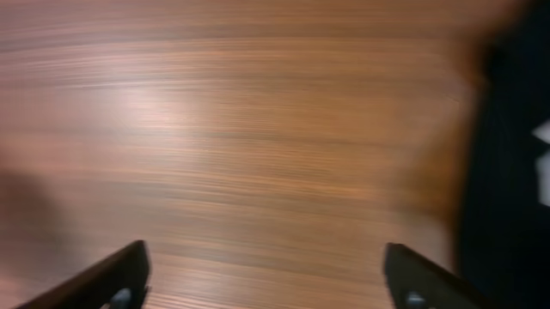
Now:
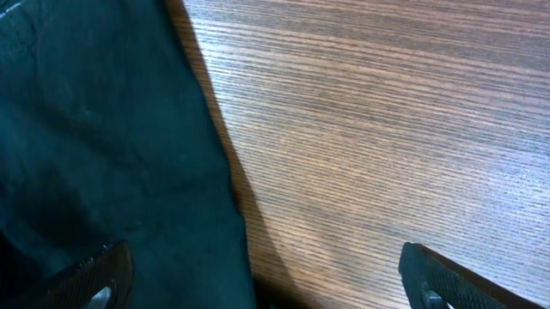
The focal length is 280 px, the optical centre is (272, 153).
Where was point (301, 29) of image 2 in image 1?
[268, 37]
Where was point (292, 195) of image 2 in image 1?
[278, 133]
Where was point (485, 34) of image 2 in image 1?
[362, 26]
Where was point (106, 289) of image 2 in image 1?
on the gripper
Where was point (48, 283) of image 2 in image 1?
on the gripper
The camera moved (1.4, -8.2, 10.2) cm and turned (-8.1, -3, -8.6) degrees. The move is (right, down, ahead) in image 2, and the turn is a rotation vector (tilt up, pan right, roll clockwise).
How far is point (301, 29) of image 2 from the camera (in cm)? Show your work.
Match in image 1: (268, 37)
Lens distortion: small
With the camera's turn undone = (268, 37) rotated by (8.1, 3, 8.6) degrees = (305, -11)
Shift in y = -11 − 29 = -40 px
Pixels from centre = -11 − 153 = -164 px
Depth = (focal length × move down − pixels from centre × move ahead) ÷ shift = (280 × (-8.2) − (-164) × 10.2) ÷ (-40) = (-2296 − (-1672.8)) ÷ (-40) = -623.2 ÷ (-40) = 15.6 cm
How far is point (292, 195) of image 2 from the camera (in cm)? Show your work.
Match in image 1: (278, 133)
Lens distortion: small
With the camera's turn undone = (278, 133) rotated by (8.1, 3, 8.6) degrees = (299, 95)
Shift in y = 95 − 195 = -100 px
Pixels from centre = 95 − 153 = -58 px
Depth = (focal length × move down − pixels from centre × move ahead) ÷ shift = (280 × (-8.2) − (-58) × 10.2) ÷ (-100) = (-2296 − (-591.6)) ÷ (-100) = -1704.4 ÷ (-100) = 17.0 cm
